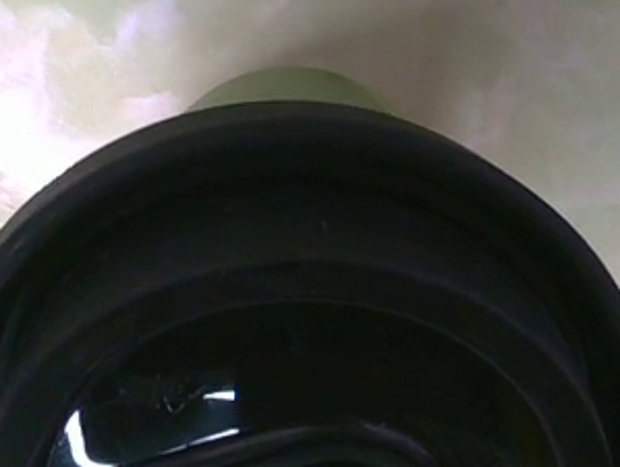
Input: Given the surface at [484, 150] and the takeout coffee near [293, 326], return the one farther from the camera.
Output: The surface at [484, 150].
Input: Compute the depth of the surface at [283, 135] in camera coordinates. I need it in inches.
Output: About 3.4 inches.
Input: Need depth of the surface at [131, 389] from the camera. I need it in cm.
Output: About 8.3 centimeters.
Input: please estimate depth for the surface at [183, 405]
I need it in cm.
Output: About 8.4 centimeters.
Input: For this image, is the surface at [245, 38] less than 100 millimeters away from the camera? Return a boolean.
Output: False
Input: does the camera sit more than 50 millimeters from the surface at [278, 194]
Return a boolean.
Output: True
